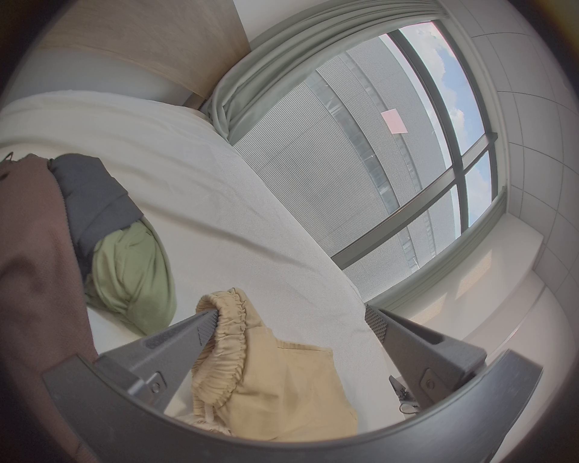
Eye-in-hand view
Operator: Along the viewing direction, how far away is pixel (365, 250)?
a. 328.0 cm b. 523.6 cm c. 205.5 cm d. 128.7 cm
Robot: d
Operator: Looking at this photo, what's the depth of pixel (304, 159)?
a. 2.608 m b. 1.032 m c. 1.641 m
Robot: b
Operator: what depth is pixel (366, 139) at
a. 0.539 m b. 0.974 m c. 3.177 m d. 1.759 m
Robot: b
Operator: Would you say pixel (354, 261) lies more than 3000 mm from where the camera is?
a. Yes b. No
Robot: b
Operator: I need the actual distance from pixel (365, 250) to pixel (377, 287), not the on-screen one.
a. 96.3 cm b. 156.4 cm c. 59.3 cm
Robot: c
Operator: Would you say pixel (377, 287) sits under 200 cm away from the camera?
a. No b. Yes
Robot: b
